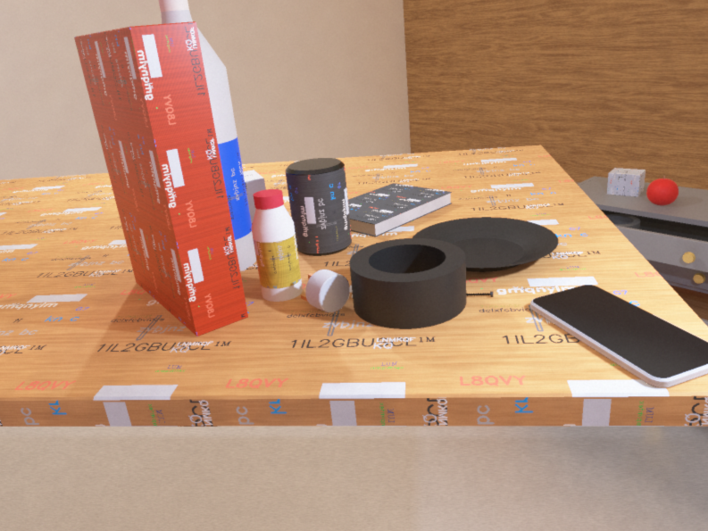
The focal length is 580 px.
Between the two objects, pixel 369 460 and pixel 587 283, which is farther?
pixel 369 460

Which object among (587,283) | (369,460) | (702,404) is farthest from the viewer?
(369,460)

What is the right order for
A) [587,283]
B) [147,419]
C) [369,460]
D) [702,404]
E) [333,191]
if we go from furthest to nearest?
[369,460], [333,191], [587,283], [147,419], [702,404]

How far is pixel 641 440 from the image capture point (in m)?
1.437

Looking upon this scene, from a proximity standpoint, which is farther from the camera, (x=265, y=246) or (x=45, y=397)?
(x=265, y=246)

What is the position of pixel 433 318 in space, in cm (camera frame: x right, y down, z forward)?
(7.3, 4.9, 53.8)

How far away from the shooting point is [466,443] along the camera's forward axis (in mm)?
1481

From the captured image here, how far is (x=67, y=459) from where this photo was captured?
1566 mm

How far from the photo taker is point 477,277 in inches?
24.91

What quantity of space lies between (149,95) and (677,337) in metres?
0.473

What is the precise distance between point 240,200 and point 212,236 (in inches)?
6.14

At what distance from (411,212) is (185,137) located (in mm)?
395

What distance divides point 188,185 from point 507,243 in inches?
15.17

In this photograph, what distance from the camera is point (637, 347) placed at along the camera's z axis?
0.462 m

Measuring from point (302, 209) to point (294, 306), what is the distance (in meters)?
0.153

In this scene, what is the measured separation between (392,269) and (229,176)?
22.0cm

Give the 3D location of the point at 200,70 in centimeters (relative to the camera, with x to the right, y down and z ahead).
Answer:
(-13.1, -16.6, 49.8)

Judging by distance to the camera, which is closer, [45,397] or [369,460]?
[45,397]

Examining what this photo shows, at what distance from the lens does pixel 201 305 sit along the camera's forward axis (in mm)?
556

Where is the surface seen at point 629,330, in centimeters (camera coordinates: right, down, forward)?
(23.1, 5.4, 48.7)

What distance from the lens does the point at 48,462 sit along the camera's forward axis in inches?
61.37

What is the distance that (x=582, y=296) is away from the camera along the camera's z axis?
55.1 centimetres

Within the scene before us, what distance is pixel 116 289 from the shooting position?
0.691 metres
